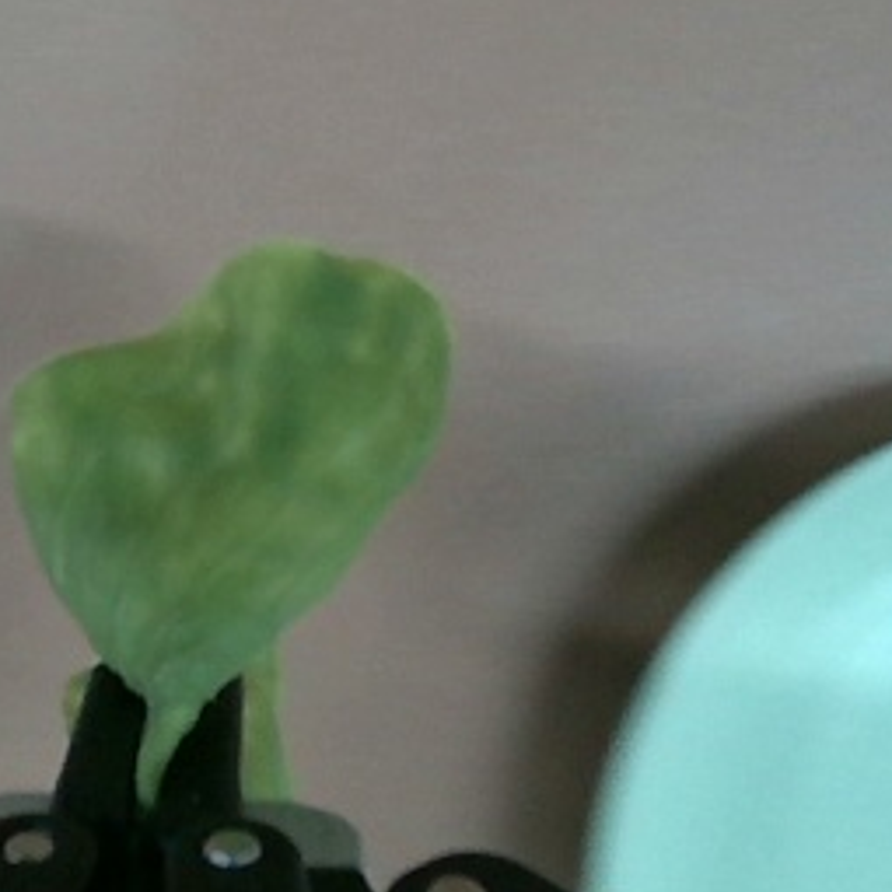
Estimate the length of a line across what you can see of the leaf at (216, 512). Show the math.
Actual size ~ 4.4 cm
Opposite edges: (11, 428), (348, 567)
Size in pixels = sqrt((348 - 11)**2 + (567 - 428)**2) = 365 px
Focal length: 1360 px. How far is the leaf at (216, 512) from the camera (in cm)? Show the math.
Depth = focal length * actual size / size in pixels = 1360 * 4.4 / 365 = 16.4 cm
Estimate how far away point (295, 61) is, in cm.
27.2
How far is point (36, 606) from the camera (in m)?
0.270
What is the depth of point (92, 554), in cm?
14.7
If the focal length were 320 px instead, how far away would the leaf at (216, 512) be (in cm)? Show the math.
Depth = focal length * actual size / size in pixels = 320 * 4.4 / 365 = 3.9 cm
